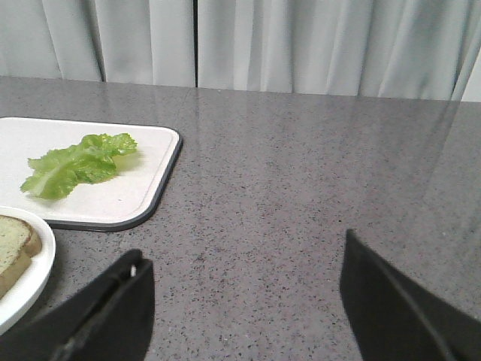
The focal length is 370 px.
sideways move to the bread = left: 205 millimetres
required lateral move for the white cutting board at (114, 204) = left
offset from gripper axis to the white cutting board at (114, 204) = left: 147 millimetres, down: 114 millimetres
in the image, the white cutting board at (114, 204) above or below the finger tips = above
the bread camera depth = 345 millimetres
